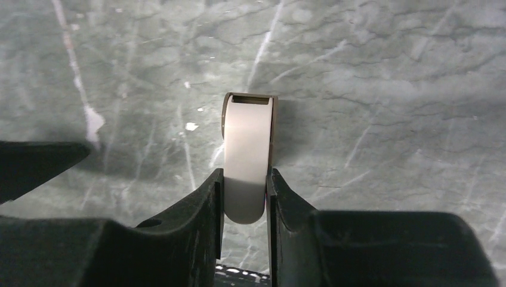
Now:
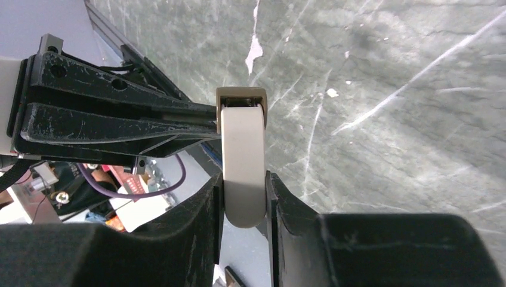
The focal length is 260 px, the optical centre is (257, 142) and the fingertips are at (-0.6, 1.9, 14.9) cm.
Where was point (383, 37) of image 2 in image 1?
[210, 57]
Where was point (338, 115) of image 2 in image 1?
[207, 145]
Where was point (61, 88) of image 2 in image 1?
out of view
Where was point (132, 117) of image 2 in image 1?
out of view
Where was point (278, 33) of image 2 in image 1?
[112, 93]
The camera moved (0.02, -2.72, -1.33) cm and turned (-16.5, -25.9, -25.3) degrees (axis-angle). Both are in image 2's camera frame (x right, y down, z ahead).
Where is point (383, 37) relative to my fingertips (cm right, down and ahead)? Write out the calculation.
Match in image 1: (210, 57)
Lens distortion: small
Without the rotation = (210, 57) rotated by (16.5, 25.9, 25.3) degrees = (400, -31)
Shift in y = -31 − 37 = -68 px
Pixels from centre = -31 − 142 = -173 px
Depth = (focal length × move down − pixels from centre × move ahead) / shift = (260 × (-2.72) − (-173) × (-1.33)) / (-68) = (-707.2 − 230.09) / (-68) = -937.29 / (-68) = 13.8 cm
Right of the camera = (x − centre x) × depth / focal length = (383 − 257) × 13.8 / 260 = 6.7 cm
Down from the camera = (y − centre y) × depth / focal length = (37 − 142) × 13.8 / 260 = -5.6 cm
Offset = (right, down, depth) − fingertips = (6.7, -5.6, 13.8) − (-0.6, 1.9, 14.9) = (7.3, -7.5, -1.1) cm
Between the fingers? no
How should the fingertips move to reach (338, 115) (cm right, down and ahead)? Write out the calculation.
Match in image 1: (207, 145)
Lens distortion: small
Without the rotation = (207, 145) rotated by (16.5, 25.9, 25.3) degrees = (346, 73)
Shift in y = 73 − 115 = -42 px
Pixels from centre = 73 − 142 = -69 px
Depth = (focal length × move down − pixels from centre × move ahead) / shift = (260 × (-2.72) − (-69) × (-1.33)) / (-42) = (-707.2 − 91.77) / (-42) = -798.97 / (-42) = 19.0 cm
Right of the camera = (x − centre x) × depth / focal length = (338 − 257) × 19.0 / 260 = 5.9 cm
Down from the camera = (y − centre y) × depth / focal length = (115 − 142) × 19.0 / 260 = -2.0 cm
Offset = (right, down, depth) − fingertips = (5.9, -2.0, 19.0) − (-0.6, 1.9, 14.9) = (6.5, -3.9, 4.1) cm
Between the fingers? no
